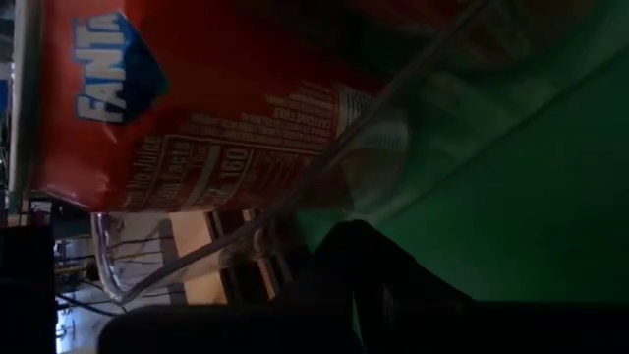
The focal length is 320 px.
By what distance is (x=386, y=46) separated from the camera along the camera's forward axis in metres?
0.159

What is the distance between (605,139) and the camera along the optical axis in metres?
0.101

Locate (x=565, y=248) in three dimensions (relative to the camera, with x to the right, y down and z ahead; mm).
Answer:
(84, 23, 107)

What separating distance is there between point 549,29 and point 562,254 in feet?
0.259

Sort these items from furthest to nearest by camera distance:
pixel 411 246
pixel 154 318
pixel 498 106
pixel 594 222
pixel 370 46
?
pixel 370 46 > pixel 411 246 > pixel 498 106 > pixel 594 222 > pixel 154 318

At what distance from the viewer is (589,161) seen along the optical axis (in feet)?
0.339

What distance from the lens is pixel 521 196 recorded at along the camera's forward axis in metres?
0.116

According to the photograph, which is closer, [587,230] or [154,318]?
[154,318]

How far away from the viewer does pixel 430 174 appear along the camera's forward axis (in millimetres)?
140

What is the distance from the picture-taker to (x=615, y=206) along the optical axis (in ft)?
0.324

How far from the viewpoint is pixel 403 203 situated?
0.149 meters

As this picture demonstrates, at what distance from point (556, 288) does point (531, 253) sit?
0.013m

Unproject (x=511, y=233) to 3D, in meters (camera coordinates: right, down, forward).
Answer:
(0.073, 0.020, 0.118)

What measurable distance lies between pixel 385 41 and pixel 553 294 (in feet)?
0.425

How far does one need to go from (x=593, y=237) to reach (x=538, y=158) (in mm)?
30

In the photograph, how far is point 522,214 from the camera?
0.379 ft

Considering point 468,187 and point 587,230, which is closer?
point 587,230

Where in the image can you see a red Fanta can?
(217,108)
